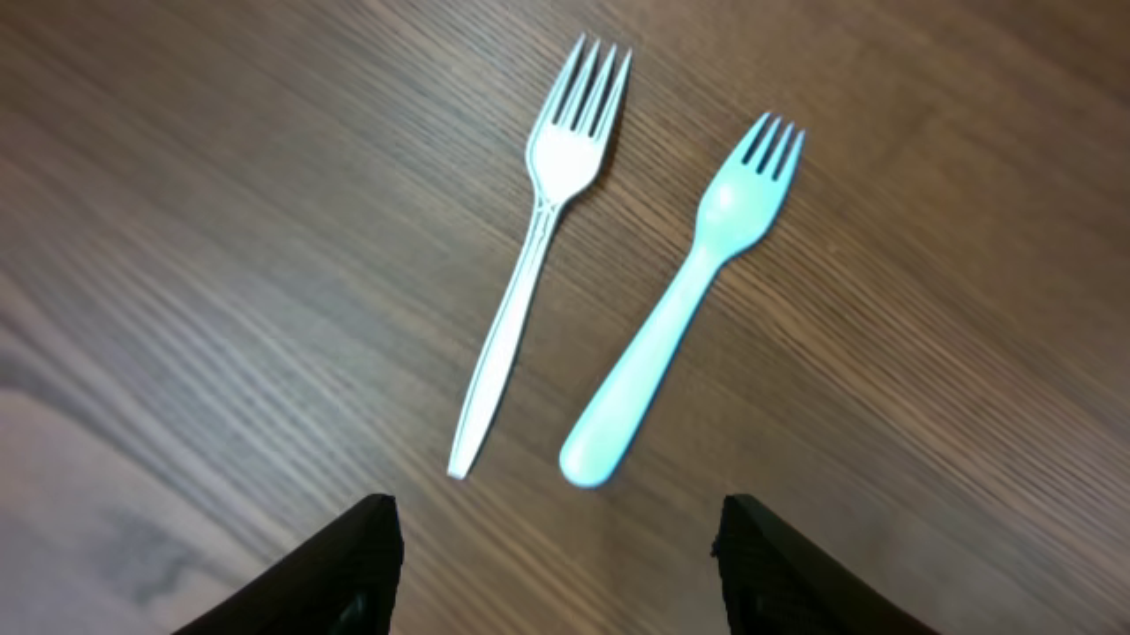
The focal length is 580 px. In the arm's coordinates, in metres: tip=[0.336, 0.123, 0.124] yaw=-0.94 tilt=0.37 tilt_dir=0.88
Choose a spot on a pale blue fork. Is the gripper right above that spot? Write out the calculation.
Pale blue fork: at (747, 191)
Where the gripper would land: (595, 371)
Gap right in the image ≈ 0.054 m
Gap up in the image ≈ 0.070 m
Image right, in the arm's axes = (cos(yaw), sin(yaw)) = (cos(-0.94), sin(-0.94)) = (0.590, -0.808)
Image up, in the arm's axes = (-sin(yaw), cos(yaw)) = (0.808, 0.590)
Move = gap right × image right + gap up × image up = 0.054 × (0.590, -0.808) + 0.070 × (0.808, 0.590) = (0.088, -0.002) m
New position = tip + move = (0.336, 0.123) + (0.088, -0.002) = (0.424, 0.121) m
Length of the move = √(0.088² + (-0.002)²) = 0.088 m
Lined up (within 0.02 m)? 0.088 ≥ 0.02, so no
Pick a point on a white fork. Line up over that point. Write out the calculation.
White fork: at (571, 133)
Where the gripper would land: (595, 371)
Gap right in the image ≈ -0.010 m
Gap up in the image ≈ 0.090 m
Image right, in the arm's axes = (cos(yaw), sin(yaw)) = (cos(-0.94), sin(-0.94)) = (0.590, -0.808)
Image up, in the arm's axes = (-sin(yaw), cos(yaw)) = (0.808, 0.590)
Move = gap right × image right + gap up × image up = -0.010 × (0.590, -0.808) + 0.090 × (0.808, 0.590) = (0.067, 0.061) m
New position = tip + move = (0.336, 0.123) + (0.067, 0.061) = (0.403, 0.184) m
Length of the move = √(0.067² + 0.061²) = 0.091 m
Lined up to begin with (within 0.02 m)? 0.091 ≥ 0.02, so no
